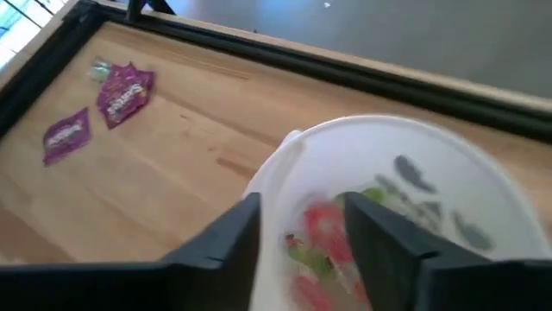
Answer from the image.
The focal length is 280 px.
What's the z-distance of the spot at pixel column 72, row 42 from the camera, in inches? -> 19.9
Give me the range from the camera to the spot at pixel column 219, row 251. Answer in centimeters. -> 6.2
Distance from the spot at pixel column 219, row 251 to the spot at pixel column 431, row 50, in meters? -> 1.522
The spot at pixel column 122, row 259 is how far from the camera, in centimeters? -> 30.5
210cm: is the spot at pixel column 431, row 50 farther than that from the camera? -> Nope.
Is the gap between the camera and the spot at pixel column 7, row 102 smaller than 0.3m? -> Nope.
